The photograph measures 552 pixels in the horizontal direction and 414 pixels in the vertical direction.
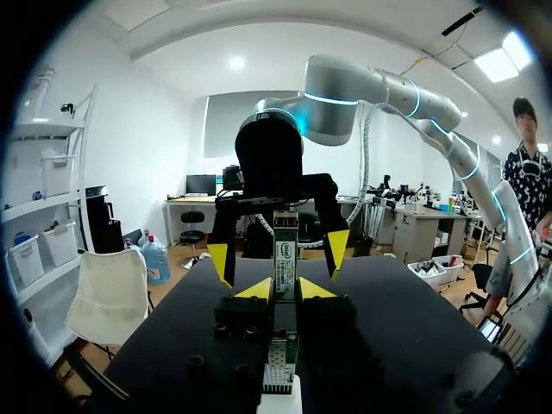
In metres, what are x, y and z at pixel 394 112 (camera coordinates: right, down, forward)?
(0.228, -0.204, 0.284)

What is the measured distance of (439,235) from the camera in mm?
1611

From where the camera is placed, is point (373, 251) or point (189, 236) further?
point (373, 251)

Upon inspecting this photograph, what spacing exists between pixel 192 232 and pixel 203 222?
0.98 metres

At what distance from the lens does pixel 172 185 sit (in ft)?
8.23

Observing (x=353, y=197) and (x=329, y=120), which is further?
(x=353, y=197)

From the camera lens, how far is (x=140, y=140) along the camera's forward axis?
64.19 inches

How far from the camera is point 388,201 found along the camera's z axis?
1922 mm

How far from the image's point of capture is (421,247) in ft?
4.94

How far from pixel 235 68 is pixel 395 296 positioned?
9.291 feet

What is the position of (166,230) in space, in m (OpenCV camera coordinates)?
(-1.824, 0.305, 2.386)

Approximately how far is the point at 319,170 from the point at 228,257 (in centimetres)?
284.9

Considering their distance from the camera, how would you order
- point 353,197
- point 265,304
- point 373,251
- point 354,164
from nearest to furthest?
point 265,304 → point 373,251 → point 353,197 → point 354,164

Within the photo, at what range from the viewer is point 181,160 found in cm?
268.0

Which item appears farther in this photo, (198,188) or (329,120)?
(198,188)

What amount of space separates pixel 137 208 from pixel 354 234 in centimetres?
319.1

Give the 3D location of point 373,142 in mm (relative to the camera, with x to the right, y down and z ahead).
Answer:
(1526, -1167, 2675)

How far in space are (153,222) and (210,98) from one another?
2.35 m

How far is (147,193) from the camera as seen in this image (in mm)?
1906

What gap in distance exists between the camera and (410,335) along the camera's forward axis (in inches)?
8.46

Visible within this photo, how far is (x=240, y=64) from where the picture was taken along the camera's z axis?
1786 mm

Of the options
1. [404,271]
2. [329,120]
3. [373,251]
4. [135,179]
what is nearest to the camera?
[329,120]

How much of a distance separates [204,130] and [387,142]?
10.567ft
